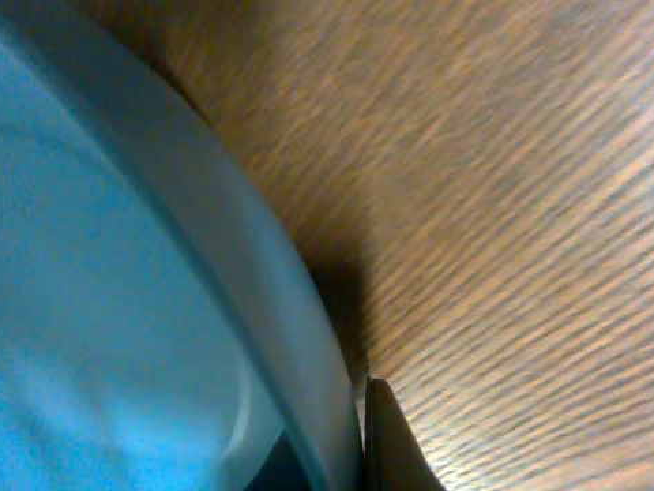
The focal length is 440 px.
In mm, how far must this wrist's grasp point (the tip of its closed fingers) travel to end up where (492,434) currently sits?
36

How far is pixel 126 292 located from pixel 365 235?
2.43 inches

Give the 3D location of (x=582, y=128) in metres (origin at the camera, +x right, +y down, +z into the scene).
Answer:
(0.041, -0.019, 0.069)

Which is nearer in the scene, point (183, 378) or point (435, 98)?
point (435, 98)

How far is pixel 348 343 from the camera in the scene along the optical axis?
0.326 feet

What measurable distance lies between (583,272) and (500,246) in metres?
0.015

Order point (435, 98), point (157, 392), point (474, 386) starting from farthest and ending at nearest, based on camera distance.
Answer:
point (157, 392)
point (474, 386)
point (435, 98)

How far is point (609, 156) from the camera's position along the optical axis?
0.229ft

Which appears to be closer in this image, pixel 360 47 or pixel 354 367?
pixel 360 47

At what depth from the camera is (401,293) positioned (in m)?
0.091

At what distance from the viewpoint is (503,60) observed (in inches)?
2.71

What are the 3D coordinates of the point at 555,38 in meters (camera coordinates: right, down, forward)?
(0.035, -0.031, 0.066)

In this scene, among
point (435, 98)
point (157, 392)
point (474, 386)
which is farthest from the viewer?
point (157, 392)

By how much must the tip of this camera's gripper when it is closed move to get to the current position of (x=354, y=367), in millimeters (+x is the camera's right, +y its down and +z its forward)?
(5, -6, 7)

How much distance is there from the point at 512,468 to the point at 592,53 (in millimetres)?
88

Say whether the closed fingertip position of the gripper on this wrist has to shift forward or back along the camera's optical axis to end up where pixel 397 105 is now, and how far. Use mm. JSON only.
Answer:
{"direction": "back", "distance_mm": 18}

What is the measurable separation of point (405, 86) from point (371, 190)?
20mm

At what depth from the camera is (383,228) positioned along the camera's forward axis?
0.283ft

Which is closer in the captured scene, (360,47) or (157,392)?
(360,47)

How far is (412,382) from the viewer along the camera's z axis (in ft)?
0.325

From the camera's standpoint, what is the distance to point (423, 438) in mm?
105

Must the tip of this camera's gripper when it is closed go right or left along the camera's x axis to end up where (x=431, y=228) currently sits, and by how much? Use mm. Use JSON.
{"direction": "right", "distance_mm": 18}

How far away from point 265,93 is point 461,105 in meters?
0.036

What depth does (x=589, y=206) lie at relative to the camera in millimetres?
74

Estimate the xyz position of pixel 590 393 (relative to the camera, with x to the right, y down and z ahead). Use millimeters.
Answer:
(53, 30, 87)

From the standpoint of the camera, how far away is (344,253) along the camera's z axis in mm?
91
